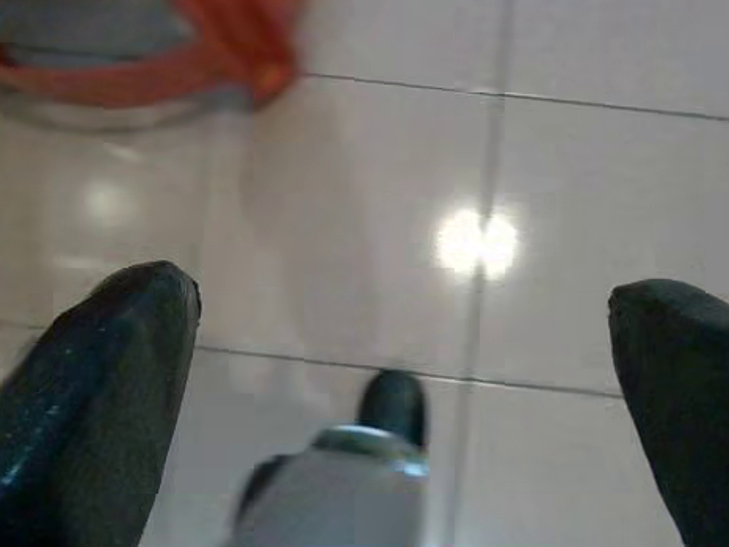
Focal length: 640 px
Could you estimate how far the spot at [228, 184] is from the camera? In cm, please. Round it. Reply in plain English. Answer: The depth is 65 centimetres.
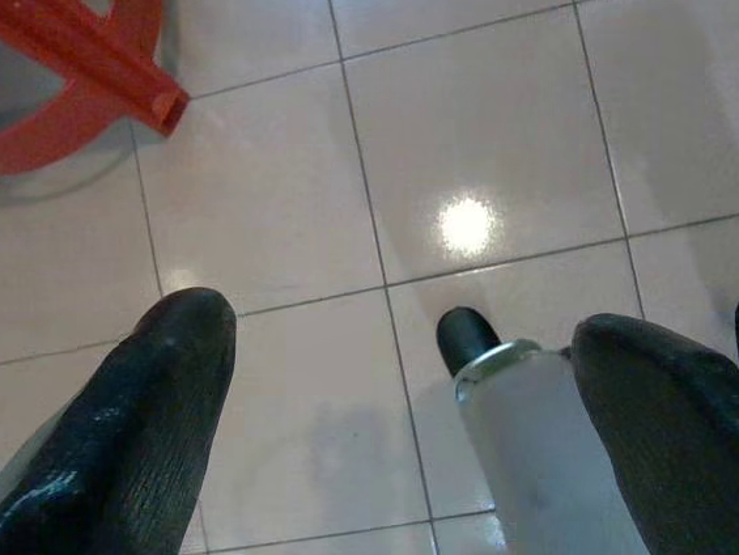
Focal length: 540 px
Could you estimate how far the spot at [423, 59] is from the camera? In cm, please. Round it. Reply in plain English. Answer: The depth is 67 centimetres.
